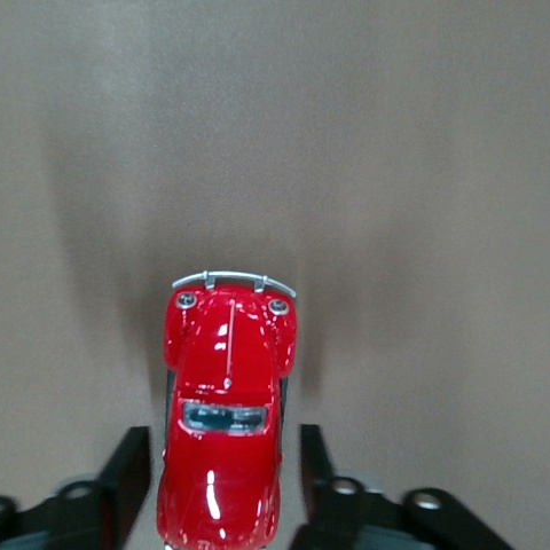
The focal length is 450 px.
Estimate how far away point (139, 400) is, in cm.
17.8
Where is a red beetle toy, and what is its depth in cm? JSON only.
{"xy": [222, 437], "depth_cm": 14.3}
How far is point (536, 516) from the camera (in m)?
0.193
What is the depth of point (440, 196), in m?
0.163
